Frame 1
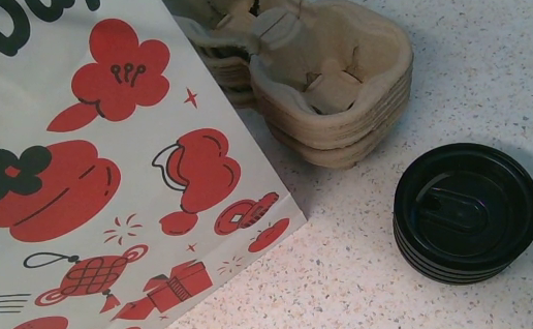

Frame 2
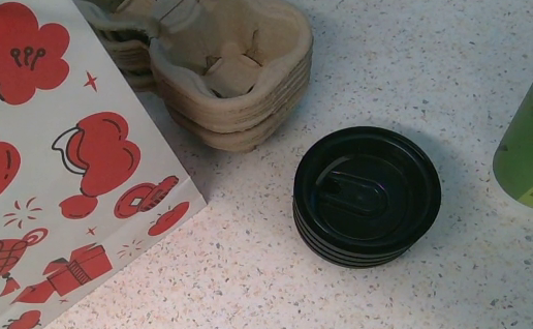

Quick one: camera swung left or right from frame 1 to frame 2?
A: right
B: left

A: right

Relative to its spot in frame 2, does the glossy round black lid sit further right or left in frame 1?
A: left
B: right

B: right

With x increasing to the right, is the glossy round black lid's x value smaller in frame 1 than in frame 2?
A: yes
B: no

B: no

